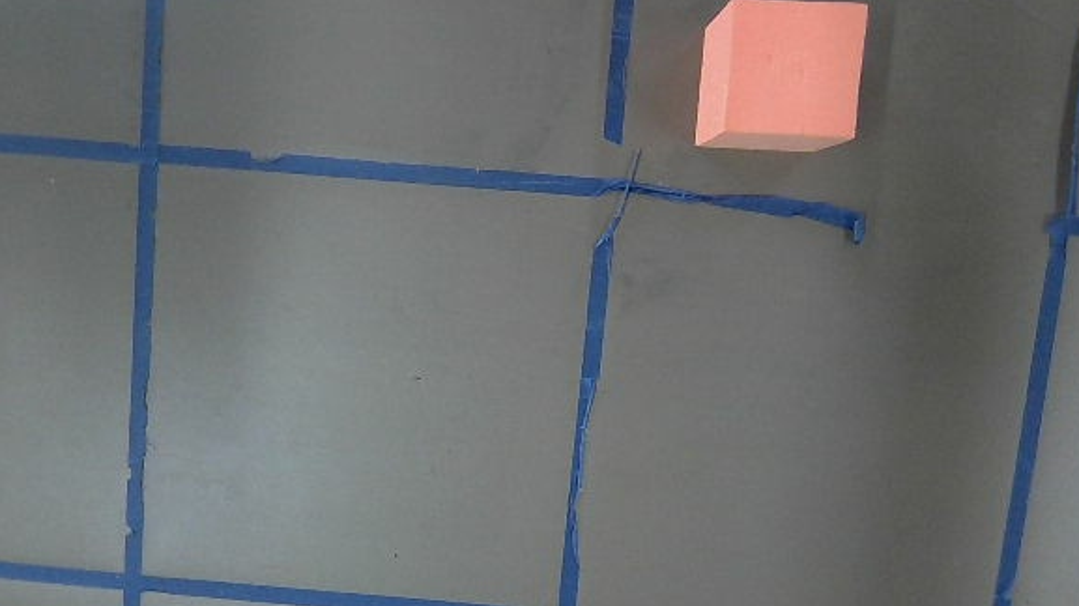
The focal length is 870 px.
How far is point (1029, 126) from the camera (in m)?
0.448
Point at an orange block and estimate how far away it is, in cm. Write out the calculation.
Location: (780, 72)
Edge pixels: (703, 70), (859, 78)
Size in the image = √((859 − 703)² + (78 − 70)²) = 156 px
True size ≈ 7.4 cm
Depth = focal length × true size ÷ size in the image = 870 × 7.4 ÷ 156 = 41.3 cm
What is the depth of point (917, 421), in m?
0.468
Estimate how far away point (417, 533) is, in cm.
48.4
